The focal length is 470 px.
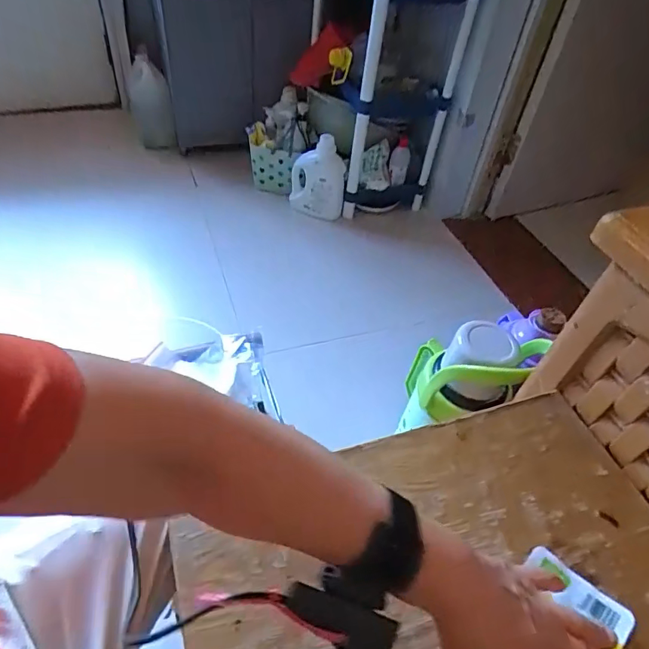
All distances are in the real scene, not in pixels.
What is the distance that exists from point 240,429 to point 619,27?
1.712 meters

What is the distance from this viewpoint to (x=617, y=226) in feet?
1.447

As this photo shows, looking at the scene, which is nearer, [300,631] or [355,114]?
[300,631]

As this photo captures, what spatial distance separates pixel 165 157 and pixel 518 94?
4.511 feet

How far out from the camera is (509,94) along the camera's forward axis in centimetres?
139.9

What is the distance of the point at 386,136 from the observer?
60.63 inches

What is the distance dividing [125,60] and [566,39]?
5.385 ft

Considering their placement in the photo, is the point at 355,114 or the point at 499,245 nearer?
the point at 355,114

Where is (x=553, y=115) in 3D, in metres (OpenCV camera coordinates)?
(0.739, -0.677, 1.526)

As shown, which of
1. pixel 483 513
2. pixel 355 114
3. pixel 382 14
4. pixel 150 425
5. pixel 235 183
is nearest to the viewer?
pixel 150 425

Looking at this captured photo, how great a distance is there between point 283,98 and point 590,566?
1742 millimetres

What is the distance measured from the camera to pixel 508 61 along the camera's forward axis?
1.344m

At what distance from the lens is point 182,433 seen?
240mm

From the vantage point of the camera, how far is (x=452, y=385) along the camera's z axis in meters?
0.726

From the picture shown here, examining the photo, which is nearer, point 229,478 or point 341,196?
point 229,478

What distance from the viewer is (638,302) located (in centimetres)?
42.9

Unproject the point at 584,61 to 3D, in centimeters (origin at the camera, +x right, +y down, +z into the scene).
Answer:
(77.5, -78.6, 140.9)

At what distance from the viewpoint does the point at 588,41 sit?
1.356m

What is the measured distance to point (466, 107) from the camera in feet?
4.653

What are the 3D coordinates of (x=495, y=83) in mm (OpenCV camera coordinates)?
(498, -701, 1372)

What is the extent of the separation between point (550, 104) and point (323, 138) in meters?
0.722

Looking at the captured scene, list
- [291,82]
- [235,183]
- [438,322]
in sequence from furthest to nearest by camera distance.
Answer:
[438,322] > [235,183] > [291,82]

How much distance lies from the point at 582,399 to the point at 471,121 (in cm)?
118.9
